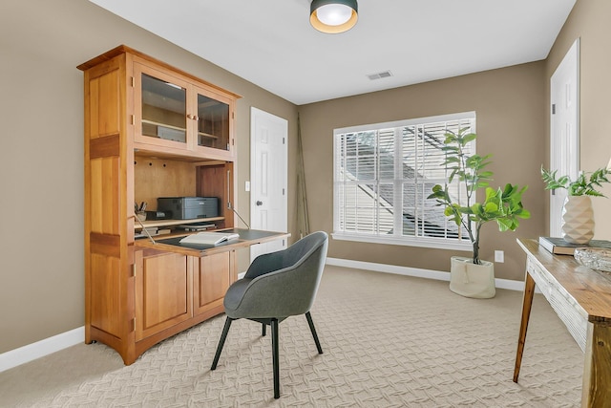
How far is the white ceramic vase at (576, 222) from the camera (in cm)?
136.8
